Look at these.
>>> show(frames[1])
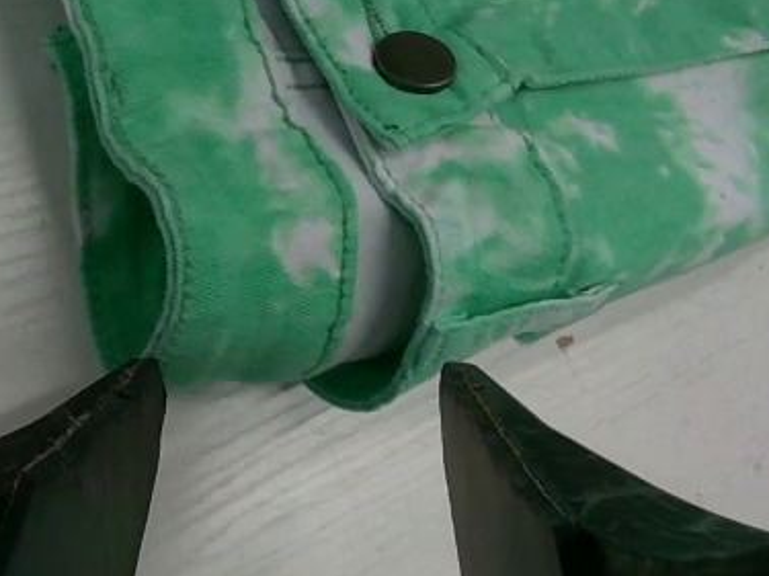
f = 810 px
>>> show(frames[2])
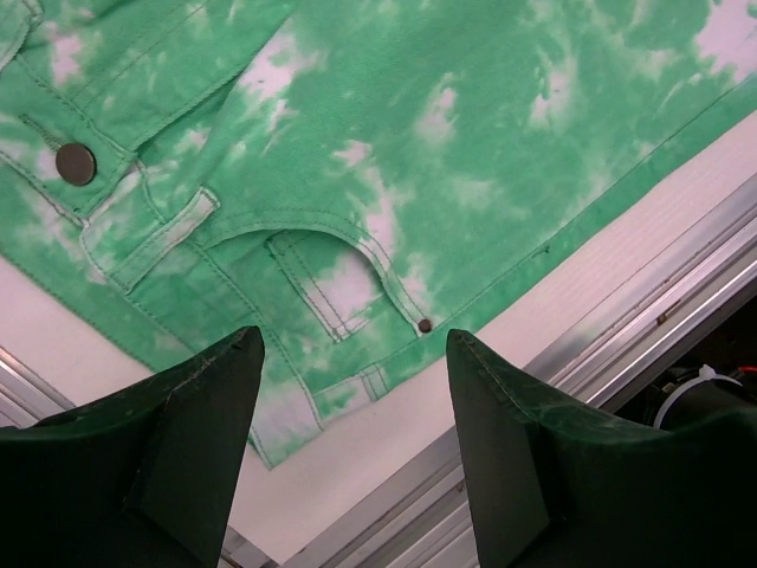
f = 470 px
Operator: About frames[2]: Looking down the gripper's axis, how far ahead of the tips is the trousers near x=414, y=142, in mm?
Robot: About 106 mm along the axis.
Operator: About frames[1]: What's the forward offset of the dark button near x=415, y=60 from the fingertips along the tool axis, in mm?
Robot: The dark button near x=415, y=60: 67 mm.
